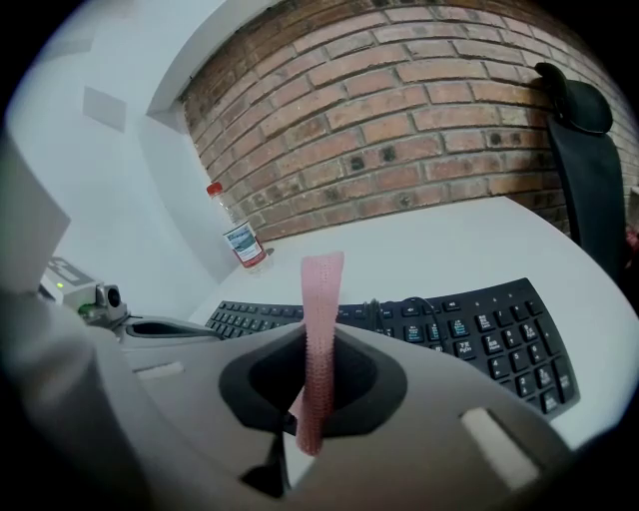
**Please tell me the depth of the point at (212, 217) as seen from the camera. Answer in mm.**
Approximately 498 mm

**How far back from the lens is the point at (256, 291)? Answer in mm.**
Approximately 297 mm

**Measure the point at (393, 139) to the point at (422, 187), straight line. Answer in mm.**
Approximately 134 mm

